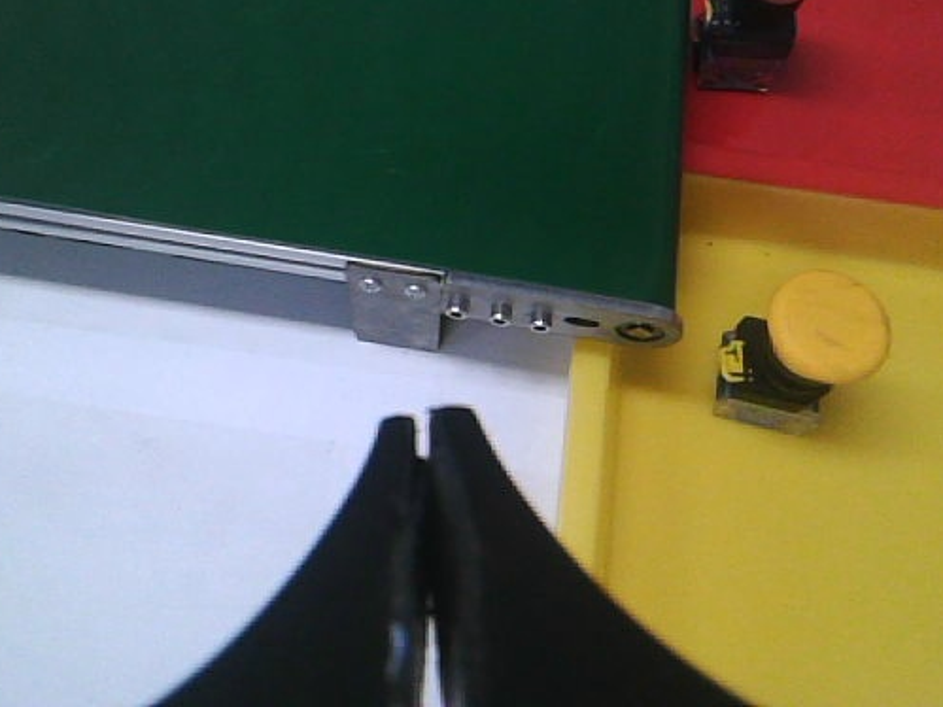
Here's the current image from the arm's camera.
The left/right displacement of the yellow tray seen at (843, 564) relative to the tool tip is 6 inches right.
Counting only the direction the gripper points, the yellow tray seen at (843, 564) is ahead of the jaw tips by 7 inches.
